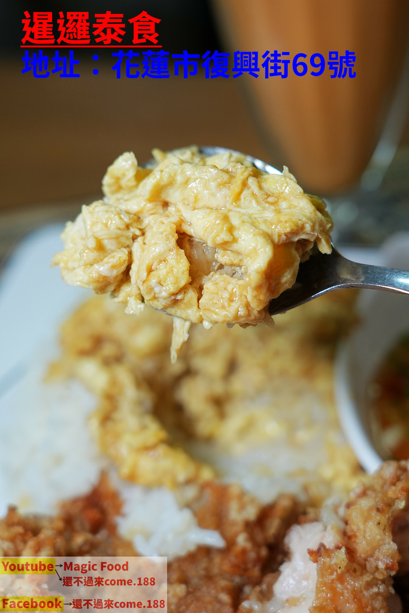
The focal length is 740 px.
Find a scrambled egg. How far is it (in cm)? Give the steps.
Pixel: (211, 391)
Edges: (54, 369), (331, 399)
Apparent size = √((331 - 54)² + (399 - 369)²) = 279 px
Real size ≈ 9.5 cm
Depth = focal length · real size / apparent size = 740 · 9.5 / 279 = 25.2 cm
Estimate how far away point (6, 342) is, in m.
0.281
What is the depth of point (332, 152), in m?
0.309
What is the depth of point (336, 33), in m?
0.273
